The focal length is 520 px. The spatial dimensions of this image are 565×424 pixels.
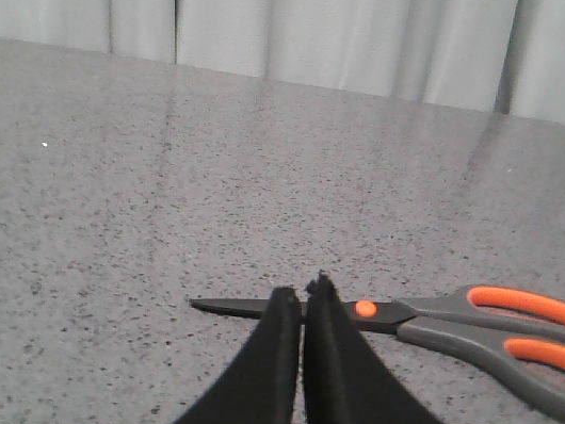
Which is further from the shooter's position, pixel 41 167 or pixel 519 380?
pixel 41 167

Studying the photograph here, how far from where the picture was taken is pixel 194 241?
0.963 ft

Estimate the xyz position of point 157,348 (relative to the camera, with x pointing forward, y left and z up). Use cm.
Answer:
(22.3, 5.1, -5.6)

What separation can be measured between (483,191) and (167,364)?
11.89 inches

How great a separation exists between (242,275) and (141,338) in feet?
0.209

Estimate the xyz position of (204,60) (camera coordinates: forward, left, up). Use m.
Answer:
(0.609, 0.091, 0.177)

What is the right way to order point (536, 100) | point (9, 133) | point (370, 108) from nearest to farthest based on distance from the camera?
1. point (9, 133)
2. point (370, 108)
3. point (536, 100)

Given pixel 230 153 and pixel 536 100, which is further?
pixel 536 100

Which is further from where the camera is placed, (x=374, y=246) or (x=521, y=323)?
(x=374, y=246)

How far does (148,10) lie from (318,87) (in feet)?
0.689

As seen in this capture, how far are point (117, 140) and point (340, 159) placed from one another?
17.5 centimetres

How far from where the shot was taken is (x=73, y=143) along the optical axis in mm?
381

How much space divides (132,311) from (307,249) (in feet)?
0.344

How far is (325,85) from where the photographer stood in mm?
637

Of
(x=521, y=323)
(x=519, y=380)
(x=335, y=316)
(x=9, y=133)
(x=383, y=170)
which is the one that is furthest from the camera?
(x=383, y=170)

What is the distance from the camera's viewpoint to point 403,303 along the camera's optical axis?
261mm

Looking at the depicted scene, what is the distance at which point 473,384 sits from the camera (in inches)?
9.19

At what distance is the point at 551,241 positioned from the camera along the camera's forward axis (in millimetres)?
362

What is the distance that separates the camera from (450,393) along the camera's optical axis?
8.91 inches

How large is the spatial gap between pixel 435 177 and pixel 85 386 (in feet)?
1.038

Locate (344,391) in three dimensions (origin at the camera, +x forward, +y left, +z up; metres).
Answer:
(0.076, -0.009, -0.025)

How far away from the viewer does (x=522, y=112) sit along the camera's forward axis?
2.157 ft

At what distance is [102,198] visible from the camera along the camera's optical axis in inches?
12.61
